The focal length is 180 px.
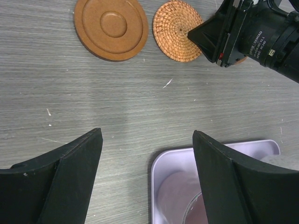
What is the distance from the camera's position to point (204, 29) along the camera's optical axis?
0.276m

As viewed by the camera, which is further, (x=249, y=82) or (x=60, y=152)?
(x=249, y=82)

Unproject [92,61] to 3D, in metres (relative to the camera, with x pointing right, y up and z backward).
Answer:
(-0.084, 0.076, -0.266)

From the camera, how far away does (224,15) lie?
0.763 ft

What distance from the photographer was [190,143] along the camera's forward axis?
0.329 meters

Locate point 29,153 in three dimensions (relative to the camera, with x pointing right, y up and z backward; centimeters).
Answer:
(-15.6, -5.3, -23.6)

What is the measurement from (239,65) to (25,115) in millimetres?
387

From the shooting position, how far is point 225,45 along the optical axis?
0.800 ft

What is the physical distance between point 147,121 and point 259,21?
19.8 cm

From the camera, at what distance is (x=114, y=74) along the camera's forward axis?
0.914ft

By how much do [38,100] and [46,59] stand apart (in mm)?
56

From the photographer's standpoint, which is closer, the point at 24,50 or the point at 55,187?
the point at 55,187

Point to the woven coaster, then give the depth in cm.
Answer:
(177,30), 31.5 cm

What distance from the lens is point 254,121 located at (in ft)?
1.281

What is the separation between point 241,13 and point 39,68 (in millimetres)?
256

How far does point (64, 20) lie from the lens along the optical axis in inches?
9.92

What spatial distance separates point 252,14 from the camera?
20.6 centimetres

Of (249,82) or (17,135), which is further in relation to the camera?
(249,82)
